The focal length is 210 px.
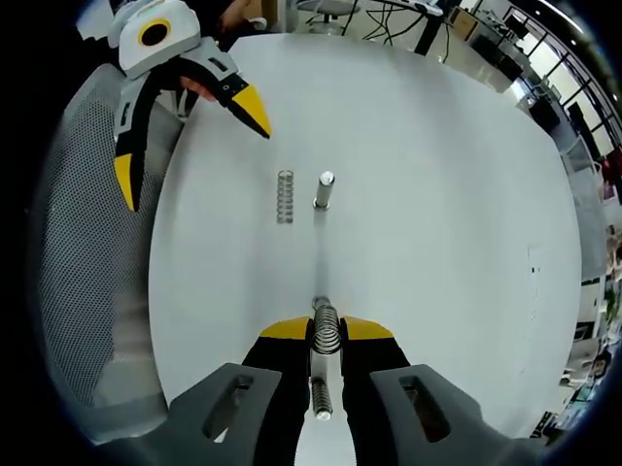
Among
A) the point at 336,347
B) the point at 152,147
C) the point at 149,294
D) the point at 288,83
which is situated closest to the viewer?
the point at 336,347

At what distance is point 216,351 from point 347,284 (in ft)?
0.497

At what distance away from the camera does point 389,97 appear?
9.93 inches

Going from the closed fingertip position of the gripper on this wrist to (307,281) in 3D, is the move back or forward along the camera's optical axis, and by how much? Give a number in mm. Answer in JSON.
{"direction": "forward", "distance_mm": 61}

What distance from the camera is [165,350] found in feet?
0.508

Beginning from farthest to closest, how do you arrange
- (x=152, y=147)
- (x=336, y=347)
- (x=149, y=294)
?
1. (x=152, y=147)
2. (x=149, y=294)
3. (x=336, y=347)

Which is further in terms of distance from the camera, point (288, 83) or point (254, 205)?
point (288, 83)

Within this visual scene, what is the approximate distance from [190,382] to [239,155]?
0.885 feet

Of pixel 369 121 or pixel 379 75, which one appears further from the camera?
pixel 379 75

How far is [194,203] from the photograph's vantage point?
195 millimetres

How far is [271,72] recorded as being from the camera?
250mm

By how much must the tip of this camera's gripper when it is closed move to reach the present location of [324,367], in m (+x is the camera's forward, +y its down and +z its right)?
(0.043, 0.072, 0.001)

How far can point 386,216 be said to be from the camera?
0.680 feet

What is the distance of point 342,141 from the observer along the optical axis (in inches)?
8.83

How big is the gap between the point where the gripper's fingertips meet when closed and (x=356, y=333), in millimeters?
43

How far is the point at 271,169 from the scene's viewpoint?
210 mm

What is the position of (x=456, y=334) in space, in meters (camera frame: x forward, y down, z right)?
(0.183, 0.126, 0.165)

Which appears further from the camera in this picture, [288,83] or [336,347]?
[288,83]

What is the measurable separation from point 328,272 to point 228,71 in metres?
0.207

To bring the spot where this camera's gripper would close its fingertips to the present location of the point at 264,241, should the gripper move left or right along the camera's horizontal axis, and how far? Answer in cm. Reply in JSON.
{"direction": "left", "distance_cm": 5.6}

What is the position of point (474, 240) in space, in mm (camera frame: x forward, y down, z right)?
(211, 14, 201)

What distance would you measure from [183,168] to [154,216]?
3.20 inches

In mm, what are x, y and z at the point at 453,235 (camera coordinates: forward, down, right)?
(209, 7, 161)

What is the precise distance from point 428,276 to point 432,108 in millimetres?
268

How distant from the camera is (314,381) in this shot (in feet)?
0.531

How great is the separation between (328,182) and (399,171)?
12.0 cm

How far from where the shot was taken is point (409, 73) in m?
0.279
